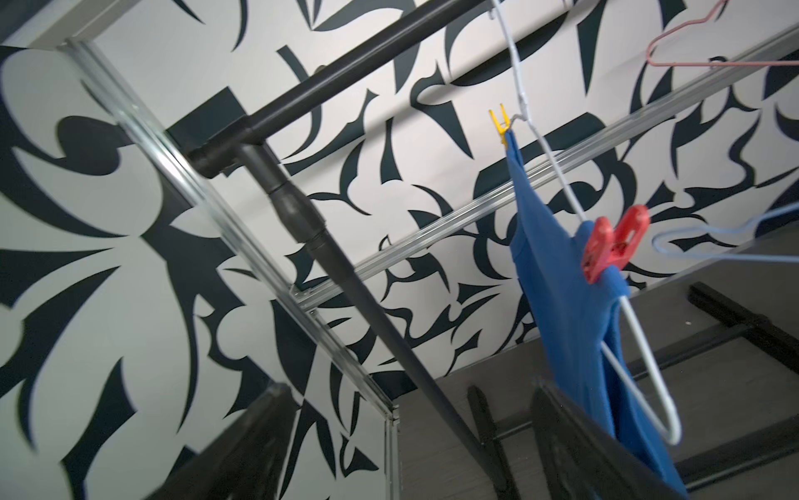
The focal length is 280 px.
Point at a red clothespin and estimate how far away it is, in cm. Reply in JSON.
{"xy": [611, 247], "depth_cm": 14.6}
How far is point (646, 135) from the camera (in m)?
0.56
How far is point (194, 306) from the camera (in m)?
0.43
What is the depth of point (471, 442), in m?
0.43
